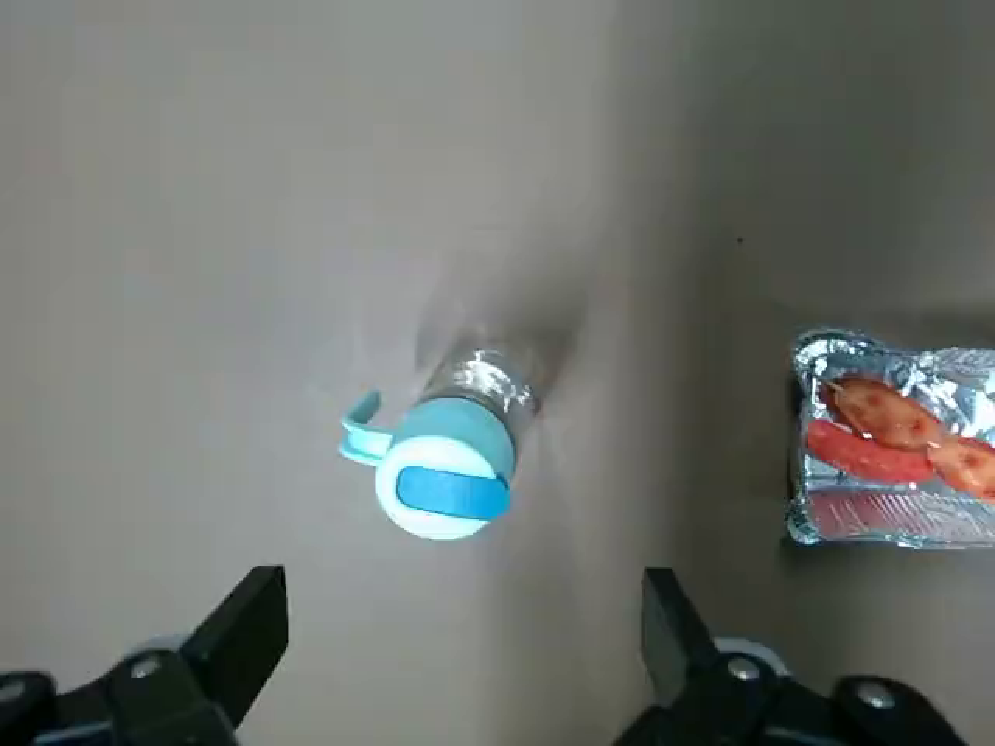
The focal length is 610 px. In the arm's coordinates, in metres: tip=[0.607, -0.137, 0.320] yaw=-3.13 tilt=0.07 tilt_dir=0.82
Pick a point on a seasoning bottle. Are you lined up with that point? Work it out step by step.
Seasoning bottle: at (453, 460)
Spot straight below the gripper: (509, 408)
Gap right in the image ≈ -0.023 m
Gap up in the image ≈ -0.009 m
Image right, in the arm's axes = (cos(yaw), sin(yaw)) = (cos(-3.13), sin(-3.13)) = (-1.000, -0.012)
Image up, in the arm's axes = (-sin(yaw), cos(yaw)) = (0.012, -1.000)
Move = gap right * image right + gap up * image up = -0.023 * (-1.000, -0.012) + (-0.009) * (0.012, -1.000) = (0.023, 0.009) m
Goal = tip + move = (0.607, -0.137) + (0.023, 0.009) = (0.630, -0.128) m
Distance to move = sqrt(0.023^2 + 0.009^2) = 0.025 m
Lined up (within 0.02 m)? 0.025 >= 0.02, so no
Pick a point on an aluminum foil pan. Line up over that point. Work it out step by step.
Aluminum foil pan: at (894, 460)
Spot straight below the gripper: (509, 408)
Gap right in the image ≈ 0.288 m
Gap up in the image ≈ -0.065 m
Image right, in the arm's axes = (cos(yaw), sin(yaw)) = (cos(-3.13), sin(-3.13)) = (-1.000, -0.012)
Image up, in the arm's axes = (-sin(yaw), cos(yaw)) = (0.012, -1.000)
Move = gap right * image right + gap up * image up = 0.288 * (-1.000, -0.012) + (-0.065) * (0.012, -1.000) = (-0.289, 0.062) m
Goal = tip + move = (0.607, -0.137) + (-0.289, 0.062) = (0.318, -0.075) m
Distance to move = sqrt((-0.289)^2 + 0.062^2) = 0.296 m
Already lined up (within 0.02 m)? 0.296 >= 0.02, so no
